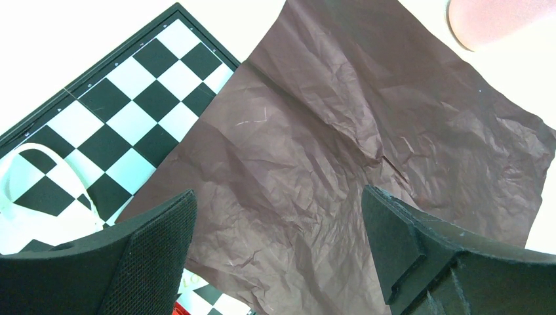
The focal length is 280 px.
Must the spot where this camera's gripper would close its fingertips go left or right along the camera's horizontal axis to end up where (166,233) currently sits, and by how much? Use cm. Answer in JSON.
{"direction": "left", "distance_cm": 4.4}

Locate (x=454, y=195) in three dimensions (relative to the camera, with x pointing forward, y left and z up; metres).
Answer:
(0.457, -0.279, -0.061)

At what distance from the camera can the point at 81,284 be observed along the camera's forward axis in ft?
0.201

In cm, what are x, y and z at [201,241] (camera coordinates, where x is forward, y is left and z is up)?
(30.0, 8.6, -8.9)

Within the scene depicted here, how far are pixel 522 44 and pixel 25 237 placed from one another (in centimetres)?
85.0

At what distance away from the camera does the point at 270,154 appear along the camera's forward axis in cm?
33.9

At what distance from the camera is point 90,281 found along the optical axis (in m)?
0.064

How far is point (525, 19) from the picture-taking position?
429 mm

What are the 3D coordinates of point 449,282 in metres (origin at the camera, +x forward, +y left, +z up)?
(0.075, -0.044, -0.033)

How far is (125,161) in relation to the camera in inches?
11.52

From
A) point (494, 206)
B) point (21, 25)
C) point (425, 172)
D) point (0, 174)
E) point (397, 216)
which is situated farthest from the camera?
point (494, 206)

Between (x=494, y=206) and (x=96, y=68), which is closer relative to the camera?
(x=96, y=68)

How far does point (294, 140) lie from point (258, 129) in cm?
4.6

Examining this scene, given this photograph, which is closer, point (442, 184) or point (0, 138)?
point (0, 138)

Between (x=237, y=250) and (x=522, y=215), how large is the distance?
1.654 feet

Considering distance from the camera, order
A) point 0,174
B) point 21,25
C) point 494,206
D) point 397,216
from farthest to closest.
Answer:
point 494,206, point 21,25, point 0,174, point 397,216

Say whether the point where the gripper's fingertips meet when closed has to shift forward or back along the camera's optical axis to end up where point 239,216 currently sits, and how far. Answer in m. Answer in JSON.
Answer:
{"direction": "forward", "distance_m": 0.166}

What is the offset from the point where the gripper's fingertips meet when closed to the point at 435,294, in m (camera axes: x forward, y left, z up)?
(-0.068, -0.044, -0.020)

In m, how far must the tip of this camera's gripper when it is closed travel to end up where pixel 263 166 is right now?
0.187

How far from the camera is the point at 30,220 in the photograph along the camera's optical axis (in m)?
0.260

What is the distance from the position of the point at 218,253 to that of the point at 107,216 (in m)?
0.117

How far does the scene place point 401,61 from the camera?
1.496ft

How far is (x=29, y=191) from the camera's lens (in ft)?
0.863

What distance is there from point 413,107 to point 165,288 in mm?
447

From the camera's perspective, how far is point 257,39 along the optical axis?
0.382 meters

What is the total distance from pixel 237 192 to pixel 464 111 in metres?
0.421

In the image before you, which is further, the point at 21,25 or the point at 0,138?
the point at 21,25
